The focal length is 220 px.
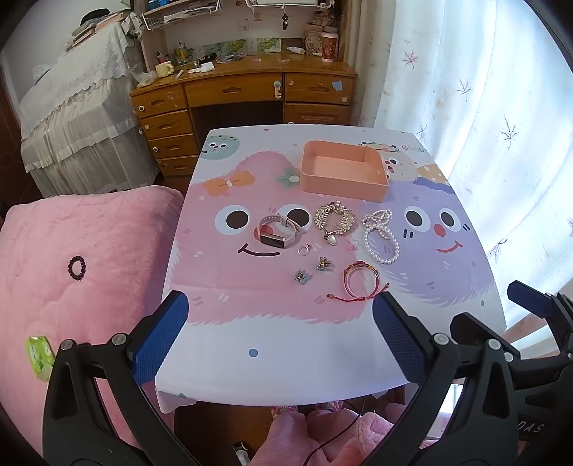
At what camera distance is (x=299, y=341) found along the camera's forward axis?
28.1 cm

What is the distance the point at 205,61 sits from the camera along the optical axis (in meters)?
0.991

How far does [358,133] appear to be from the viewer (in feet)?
1.923

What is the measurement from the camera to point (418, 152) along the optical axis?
21.48 inches

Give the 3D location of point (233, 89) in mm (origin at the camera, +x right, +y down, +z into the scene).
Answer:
(-228, -655, 898)

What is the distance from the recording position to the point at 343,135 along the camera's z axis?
1.886 ft

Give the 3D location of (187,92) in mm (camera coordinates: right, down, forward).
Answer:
(-468, -667, 892)

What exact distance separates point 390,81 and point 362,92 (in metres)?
0.281

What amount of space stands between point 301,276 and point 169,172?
1342 millimetres

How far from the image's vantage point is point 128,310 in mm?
443

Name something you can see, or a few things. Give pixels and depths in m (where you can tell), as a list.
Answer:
- pearls (381, 236): 0.379 m
- gold brooch (335, 220): 0.400 m
- pink blanket (78, 286)
- worktop (332, 358): 0.264 m
- red bracelet (360, 281)
- watch (277, 231): 0.390 m

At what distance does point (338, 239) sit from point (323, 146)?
23.4 centimetres

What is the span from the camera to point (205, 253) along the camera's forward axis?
1.196ft

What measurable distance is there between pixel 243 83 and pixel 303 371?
1090mm

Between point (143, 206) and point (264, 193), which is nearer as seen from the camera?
point (264, 193)

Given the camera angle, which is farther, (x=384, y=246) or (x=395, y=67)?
(x=395, y=67)

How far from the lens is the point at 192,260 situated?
0.358 m

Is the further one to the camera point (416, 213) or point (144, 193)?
point (144, 193)
